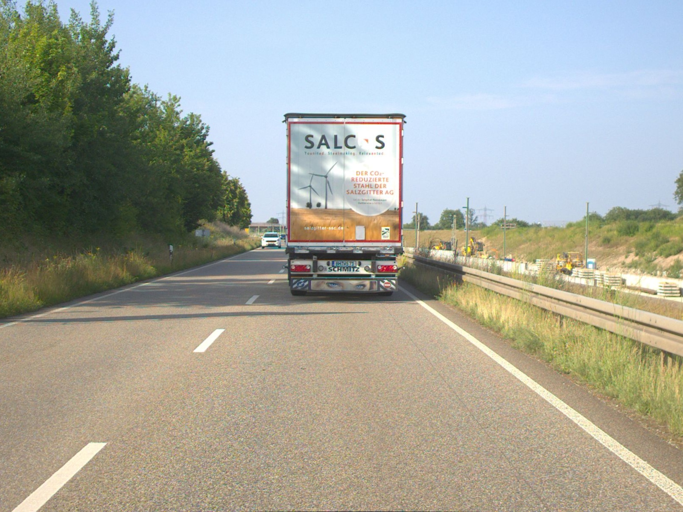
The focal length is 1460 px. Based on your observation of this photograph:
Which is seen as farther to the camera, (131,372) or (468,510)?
(131,372)

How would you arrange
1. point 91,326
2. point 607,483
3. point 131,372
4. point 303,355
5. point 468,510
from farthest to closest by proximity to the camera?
point 91,326 → point 303,355 → point 131,372 → point 607,483 → point 468,510

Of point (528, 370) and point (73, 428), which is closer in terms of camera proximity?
point (73, 428)

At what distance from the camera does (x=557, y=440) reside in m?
10.8

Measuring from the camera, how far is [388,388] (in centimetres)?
1437

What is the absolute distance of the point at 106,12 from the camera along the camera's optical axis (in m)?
58.6

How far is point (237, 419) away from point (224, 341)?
8.18m

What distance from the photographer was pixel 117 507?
8120 millimetres

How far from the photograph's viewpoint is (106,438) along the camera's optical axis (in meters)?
10.8

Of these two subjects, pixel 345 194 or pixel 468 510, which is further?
pixel 345 194

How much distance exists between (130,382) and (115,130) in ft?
144

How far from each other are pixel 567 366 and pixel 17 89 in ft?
124

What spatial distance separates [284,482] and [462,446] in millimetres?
1999

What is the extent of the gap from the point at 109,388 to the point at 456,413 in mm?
3721

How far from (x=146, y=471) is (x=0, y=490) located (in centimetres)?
103

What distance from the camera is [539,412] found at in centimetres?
1242

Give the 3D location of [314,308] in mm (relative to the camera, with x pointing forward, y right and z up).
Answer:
(28442, -529, -1019)

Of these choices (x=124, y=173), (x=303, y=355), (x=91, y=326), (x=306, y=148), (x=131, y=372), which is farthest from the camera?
(x=124, y=173)

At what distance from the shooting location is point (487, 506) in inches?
326

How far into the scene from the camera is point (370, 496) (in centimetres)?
845

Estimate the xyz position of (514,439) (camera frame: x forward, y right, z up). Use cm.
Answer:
(1081, 128, -135)

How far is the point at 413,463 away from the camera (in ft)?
32.1

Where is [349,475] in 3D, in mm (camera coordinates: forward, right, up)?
(9313, 52, -1392)
